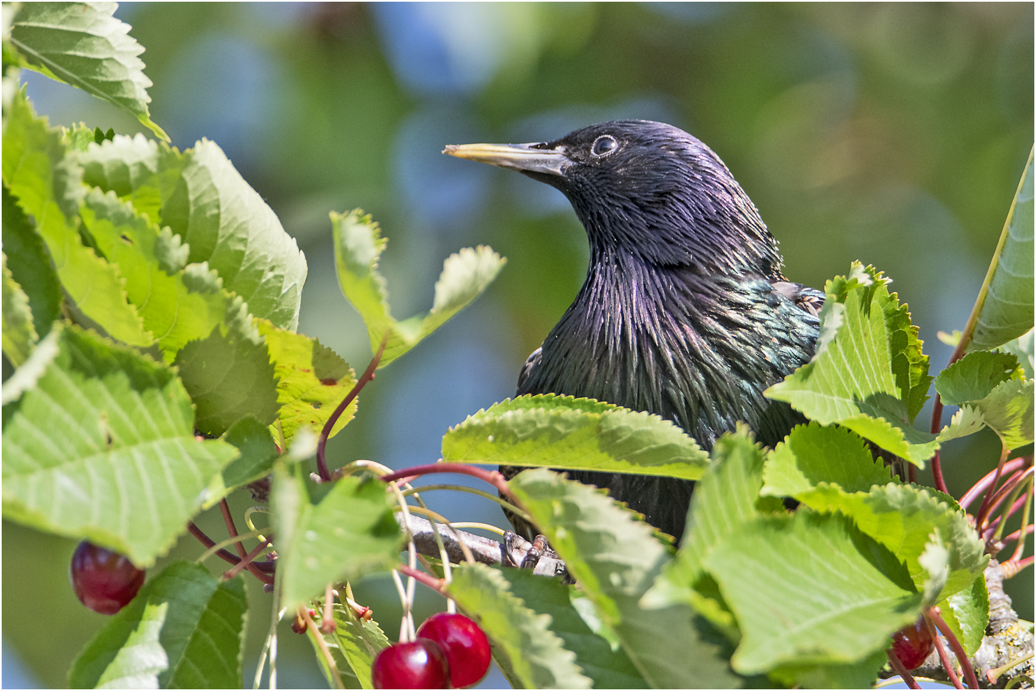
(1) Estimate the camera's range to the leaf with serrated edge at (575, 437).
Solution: 11.4 inches
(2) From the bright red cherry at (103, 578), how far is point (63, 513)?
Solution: 2.3 inches
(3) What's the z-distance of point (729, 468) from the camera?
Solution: 10.4 inches
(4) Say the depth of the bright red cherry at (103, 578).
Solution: 11.9 inches
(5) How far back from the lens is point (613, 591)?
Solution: 10.6 inches
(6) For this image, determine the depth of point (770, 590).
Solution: 10.2 inches
